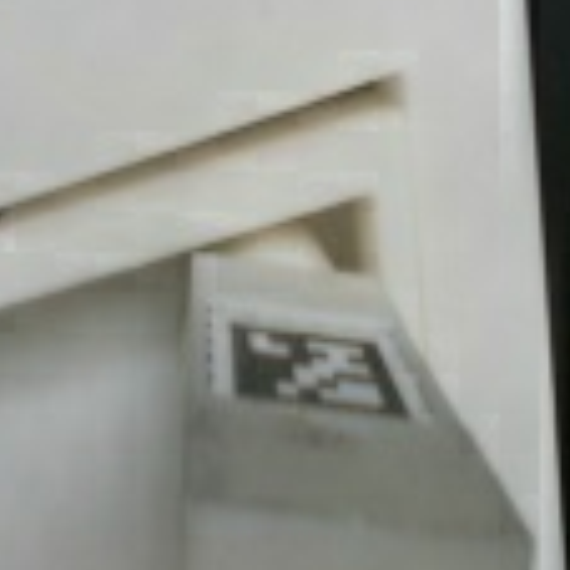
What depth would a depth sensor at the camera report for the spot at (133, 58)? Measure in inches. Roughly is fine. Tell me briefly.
The depth at the spot at (133, 58) is 5 in.
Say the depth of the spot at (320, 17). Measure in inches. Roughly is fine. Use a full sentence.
The range from the camera to the spot at (320, 17) is 5 in.
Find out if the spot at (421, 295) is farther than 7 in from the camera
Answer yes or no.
no
